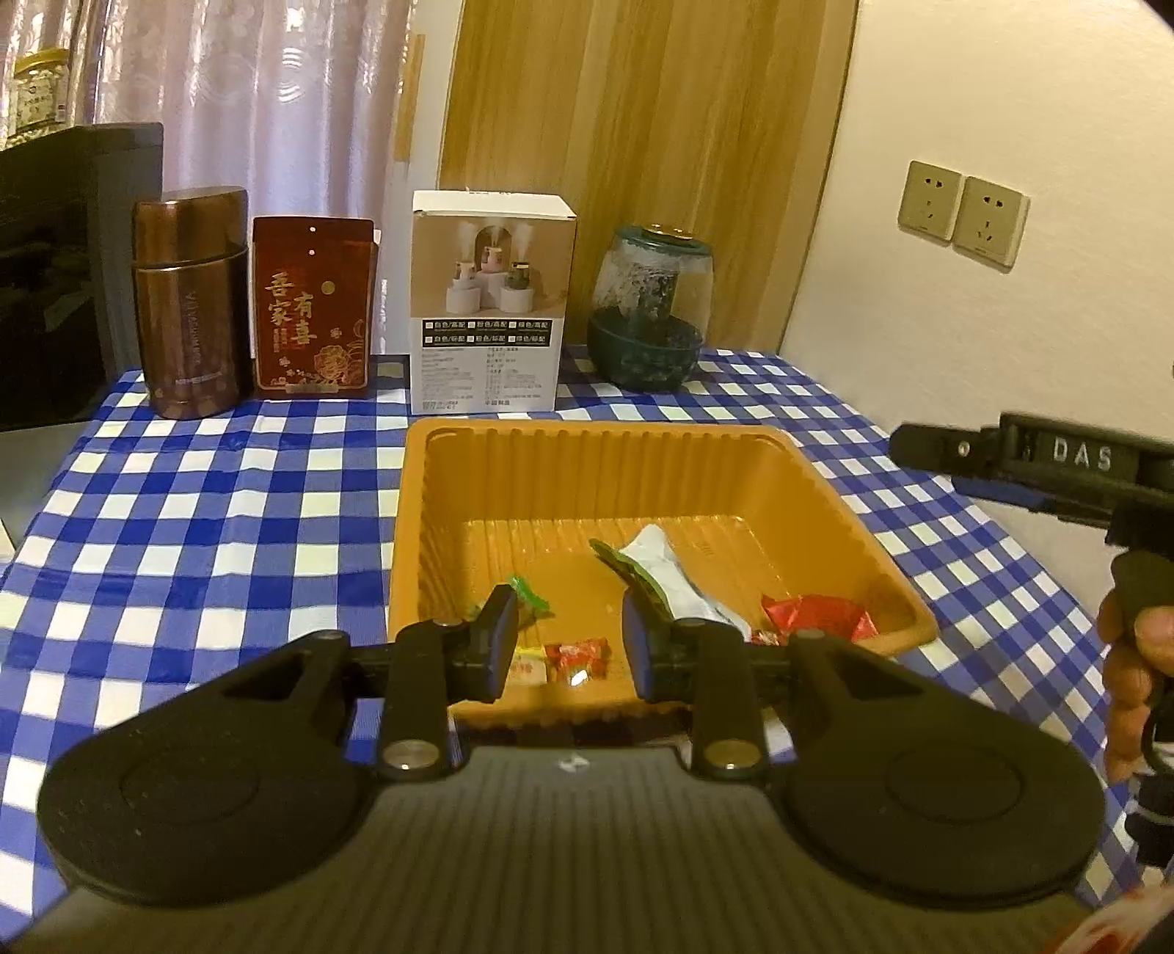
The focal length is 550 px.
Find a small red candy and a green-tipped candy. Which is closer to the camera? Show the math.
Small red candy: at (580, 657), depth ≈ 26.2 cm
Green-tipped candy: at (530, 594), depth ≈ 31.1 cm
Compare the depths: 26.2 < 31.1
Closer to the camera: small red candy
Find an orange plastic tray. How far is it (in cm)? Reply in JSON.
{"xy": [470, 498], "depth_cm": 35.9}
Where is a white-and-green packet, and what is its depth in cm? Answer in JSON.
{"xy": [665, 569], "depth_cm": 31.5}
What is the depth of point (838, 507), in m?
0.323
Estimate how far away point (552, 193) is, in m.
0.531
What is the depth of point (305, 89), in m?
0.942
